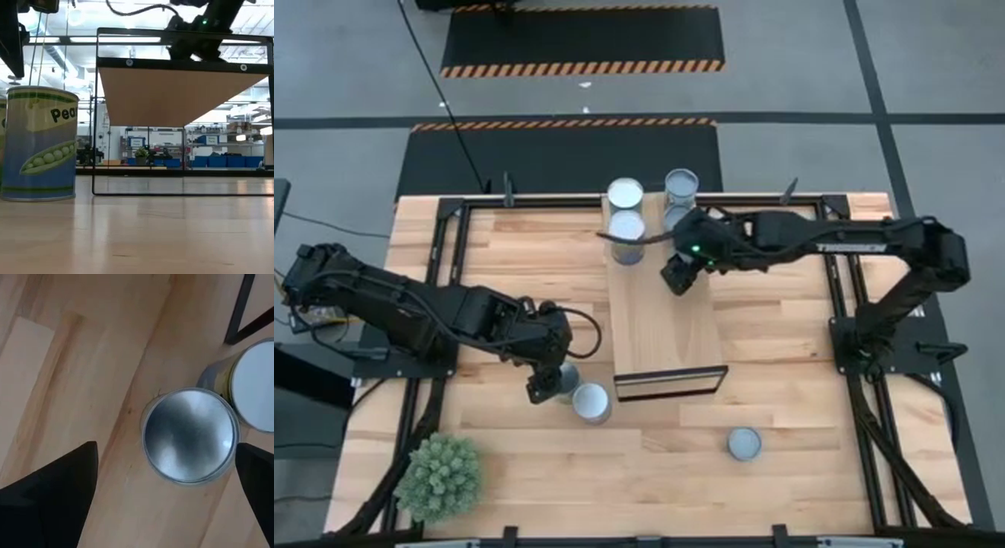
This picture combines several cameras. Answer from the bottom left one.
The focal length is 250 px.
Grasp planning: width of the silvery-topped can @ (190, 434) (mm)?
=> My estimate is 69 millimeters.
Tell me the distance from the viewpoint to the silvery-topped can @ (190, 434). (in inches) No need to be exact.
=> Approximately 7 inches.
